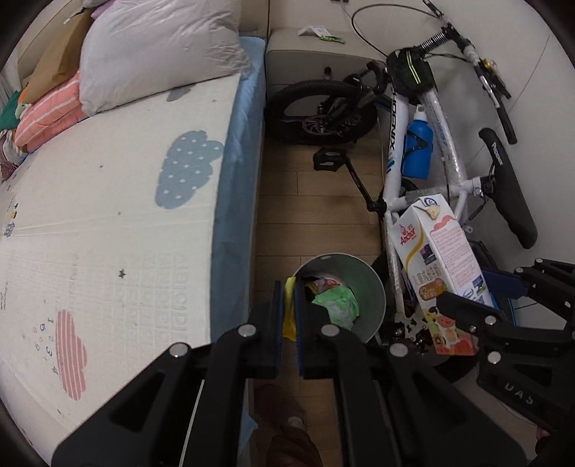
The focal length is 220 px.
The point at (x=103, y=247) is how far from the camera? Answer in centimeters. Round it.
The point at (x=103, y=247) sits about 24 centimeters away.
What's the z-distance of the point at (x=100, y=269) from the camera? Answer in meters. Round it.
It's about 0.23 meters away.
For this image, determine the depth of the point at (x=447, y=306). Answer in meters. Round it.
It's about 0.11 meters away.
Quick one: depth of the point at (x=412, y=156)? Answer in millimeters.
Roughly 434 millimeters.
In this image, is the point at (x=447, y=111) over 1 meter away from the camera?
Nope
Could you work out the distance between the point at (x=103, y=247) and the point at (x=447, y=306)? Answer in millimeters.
~400 millimeters
